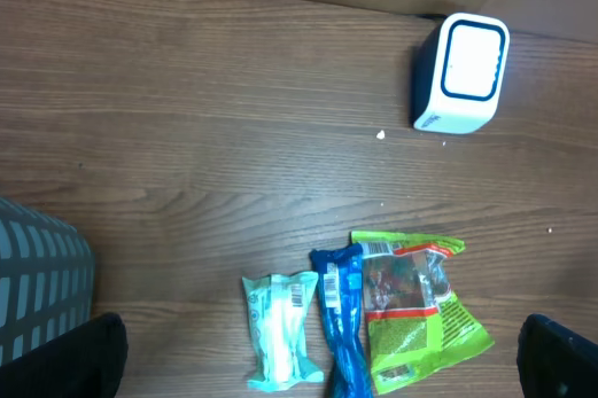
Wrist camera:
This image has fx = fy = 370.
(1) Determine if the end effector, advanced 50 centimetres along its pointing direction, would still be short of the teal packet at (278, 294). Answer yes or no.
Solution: no
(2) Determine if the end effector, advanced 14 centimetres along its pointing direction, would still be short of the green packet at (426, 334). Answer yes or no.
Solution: yes
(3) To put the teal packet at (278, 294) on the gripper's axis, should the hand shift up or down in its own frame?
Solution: To aim directly at the teal packet at (278, 294), the end effector must shift, in its own frame, down.
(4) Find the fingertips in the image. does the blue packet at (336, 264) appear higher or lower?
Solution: The blue packet at (336, 264) is higher in the image.
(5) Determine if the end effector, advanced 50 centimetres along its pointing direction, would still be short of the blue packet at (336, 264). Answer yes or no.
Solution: no
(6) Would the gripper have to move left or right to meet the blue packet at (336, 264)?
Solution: Right, that's it.
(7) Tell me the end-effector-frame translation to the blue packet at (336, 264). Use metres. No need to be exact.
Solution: The fingertips will meet the blue packet at (336, 264) after a gripper-frame move of 0.02 metres right, 0.18 metres down and 0.28 metres forward.
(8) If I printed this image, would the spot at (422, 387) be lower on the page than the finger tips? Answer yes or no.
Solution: Yes.
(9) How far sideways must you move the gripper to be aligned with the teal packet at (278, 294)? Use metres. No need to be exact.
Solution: Roughly 0.04 metres left for the teal packet at (278, 294).
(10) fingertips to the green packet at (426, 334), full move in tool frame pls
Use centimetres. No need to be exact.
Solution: In the end effector's own frame, reaching the green packet at (426, 334) takes a move of 12 centimetres right, 24 centimetres down and 24 centimetres forward.
